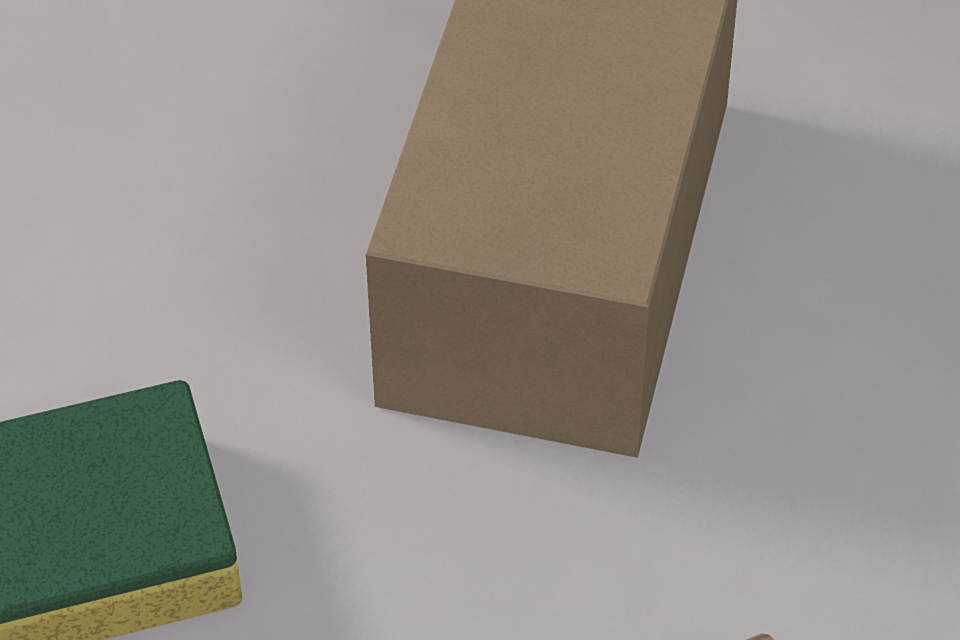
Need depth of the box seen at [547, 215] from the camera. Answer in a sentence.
The range from the camera to the box seen at [547, 215] is 699 mm.
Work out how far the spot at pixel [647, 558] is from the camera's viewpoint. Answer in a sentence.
The spot at pixel [647, 558] sits 713 mm from the camera.
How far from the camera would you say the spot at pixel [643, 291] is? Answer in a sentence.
Relative to the camera, the spot at pixel [643, 291] sits at a depth of 683 mm.
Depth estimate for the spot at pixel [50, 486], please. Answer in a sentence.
The camera is separated from the spot at pixel [50, 486] by 697 mm.
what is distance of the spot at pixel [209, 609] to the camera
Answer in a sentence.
The picture puts the spot at pixel [209, 609] at a depth of 699 mm.
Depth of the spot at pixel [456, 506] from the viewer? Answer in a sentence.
The distance between the lens and the spot at pixel [456, 506] is 724 mm.
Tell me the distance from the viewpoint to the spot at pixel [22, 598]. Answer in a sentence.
The z-distance from the camera to the spot at pixel [22, 598] is 675 mm.
